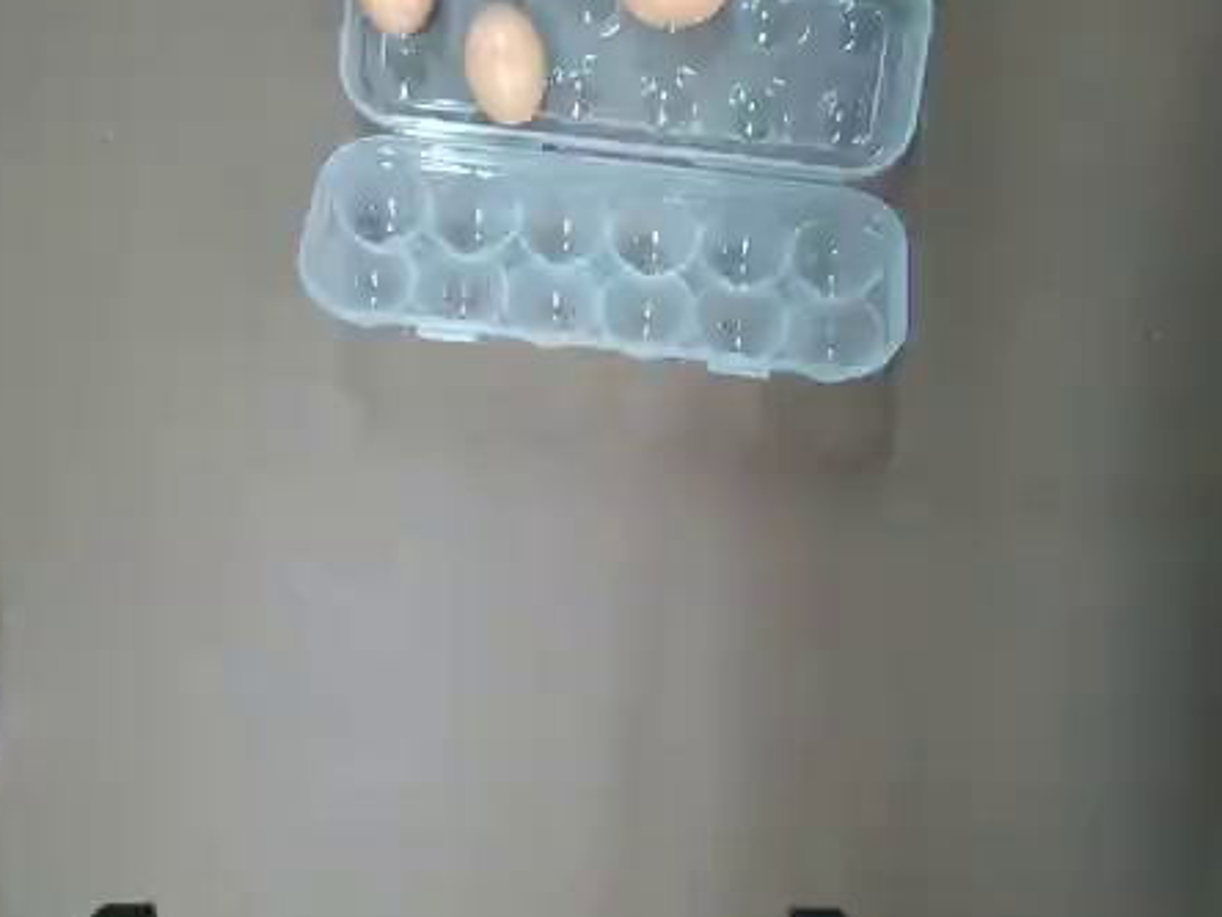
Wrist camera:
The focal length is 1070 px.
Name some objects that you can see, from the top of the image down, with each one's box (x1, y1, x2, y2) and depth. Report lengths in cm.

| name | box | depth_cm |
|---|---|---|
| brown egg | [465, 3, 548, 127] | 54.1 |
| clear plastic egg carton | [300, 138, 908, 383] | 56.1 |

